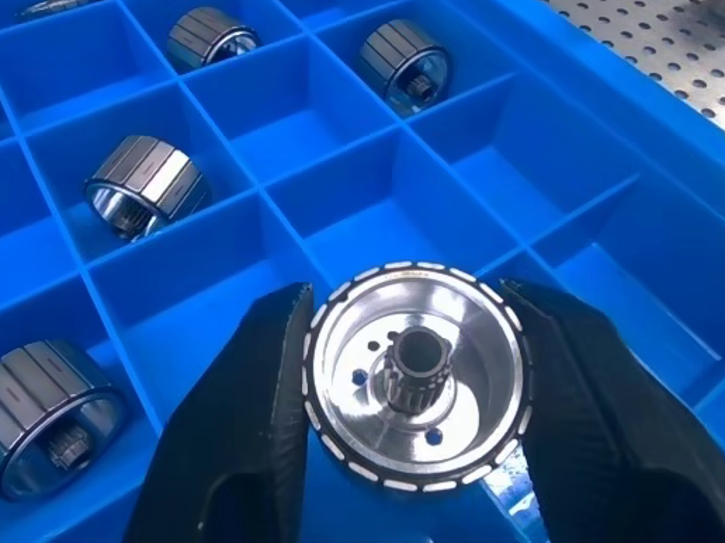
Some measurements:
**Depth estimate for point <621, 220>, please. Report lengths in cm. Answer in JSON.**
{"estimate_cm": 17.7}

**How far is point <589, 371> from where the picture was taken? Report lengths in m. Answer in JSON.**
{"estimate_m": 0.073}

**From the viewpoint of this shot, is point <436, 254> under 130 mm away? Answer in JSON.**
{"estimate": false}

